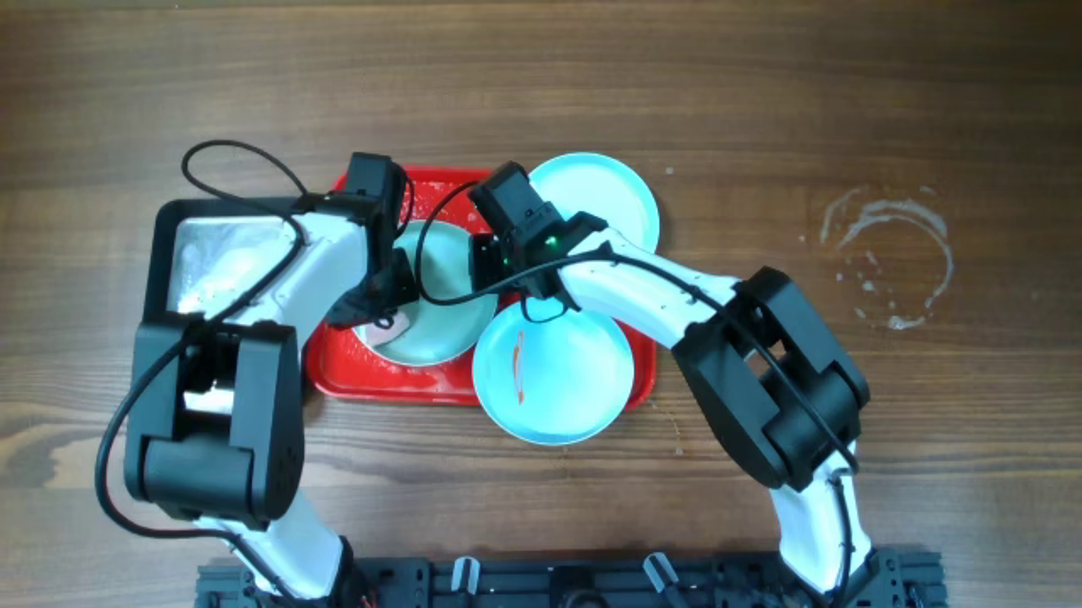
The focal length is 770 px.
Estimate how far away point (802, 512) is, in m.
0.582
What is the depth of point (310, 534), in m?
0.624
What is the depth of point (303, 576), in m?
0.629
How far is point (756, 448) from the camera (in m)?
0.501
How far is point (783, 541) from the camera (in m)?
0.673
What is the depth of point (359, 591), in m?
0.732
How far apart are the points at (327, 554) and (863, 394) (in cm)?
45.2
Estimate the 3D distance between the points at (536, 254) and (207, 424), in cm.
31.3
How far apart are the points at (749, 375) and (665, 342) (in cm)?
9.4
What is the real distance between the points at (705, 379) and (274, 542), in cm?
33.0
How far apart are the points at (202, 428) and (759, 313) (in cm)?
37.4
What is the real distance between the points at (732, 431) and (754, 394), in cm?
3.3
